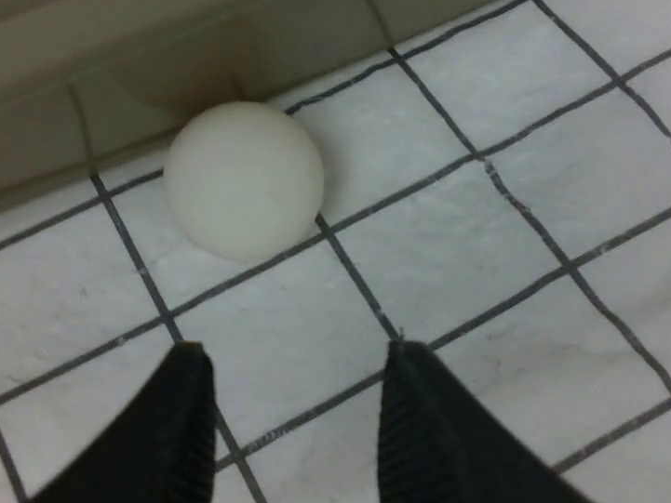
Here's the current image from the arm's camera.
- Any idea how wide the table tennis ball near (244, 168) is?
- 3.8 centimetres
